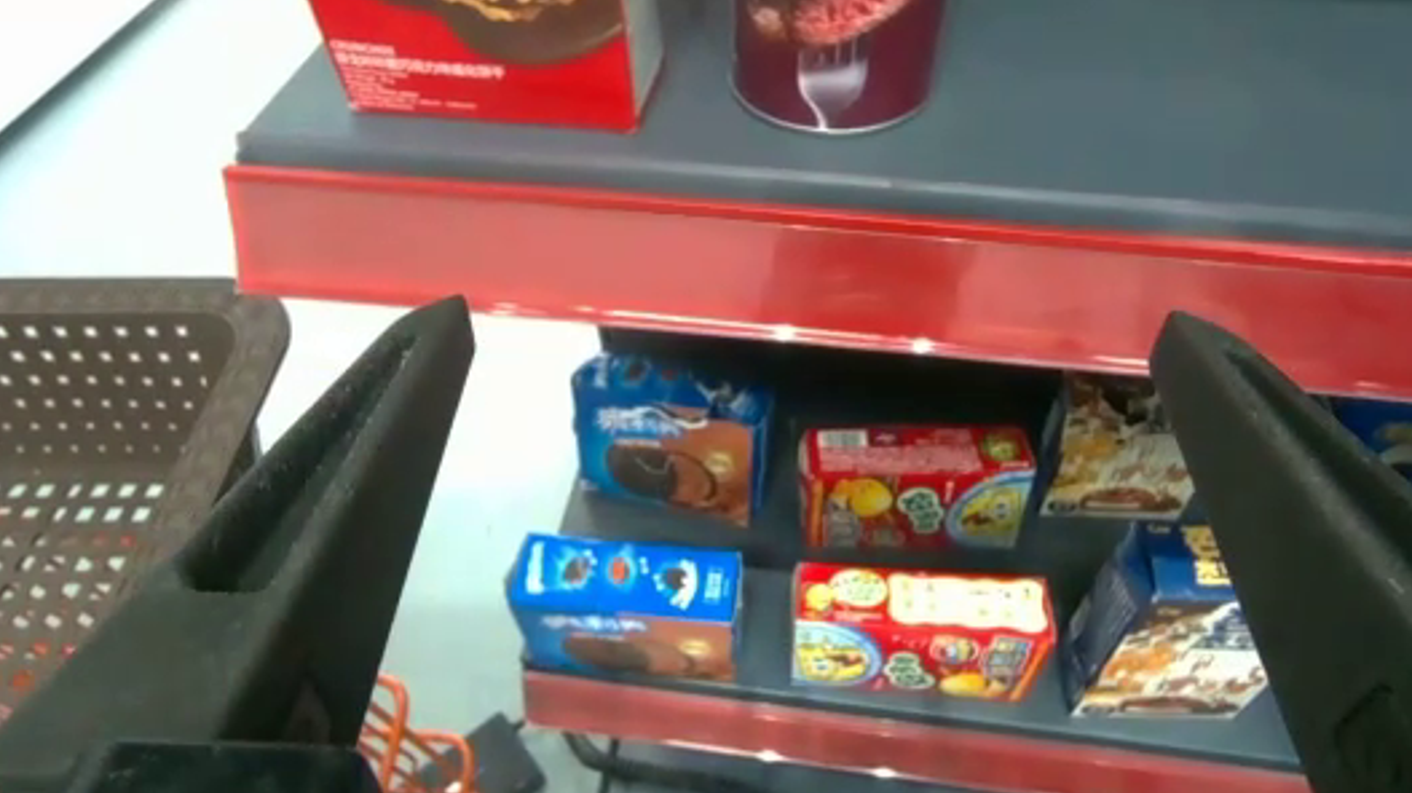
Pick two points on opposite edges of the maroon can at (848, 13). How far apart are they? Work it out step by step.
True span ≈ 5.9 cm
Endpoints: (735, 13), (941, 13)
Span in the image = 941 − 735 = 206 px
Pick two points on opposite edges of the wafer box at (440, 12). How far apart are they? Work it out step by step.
True span ≈ 10.0 cm
Endpoints: (314, 12), (655, 12)
Span in the image = 655 − 314 = 341 px
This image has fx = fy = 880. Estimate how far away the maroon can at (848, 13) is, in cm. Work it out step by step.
Depth = focal length × true span / span in the image = 880 × 5.9 / 206 = 25.2 cm
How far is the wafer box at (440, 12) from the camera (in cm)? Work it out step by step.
Depth = focal length × true span / span in the image = 880 × 10.0 / 341 = 25.8 cm
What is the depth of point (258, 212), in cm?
27.2
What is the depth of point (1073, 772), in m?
0.552
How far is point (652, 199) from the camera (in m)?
0.257
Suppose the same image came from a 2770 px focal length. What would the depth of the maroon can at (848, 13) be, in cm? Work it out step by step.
Depth = focal length × true span / span in the image = 2770 × 5.9 / 206 = 79.3 cm
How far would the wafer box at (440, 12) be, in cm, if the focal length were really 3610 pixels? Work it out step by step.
Depth = focal length × true span / span in the image = 3610 × 10.0 / 341 = 105.9 cm
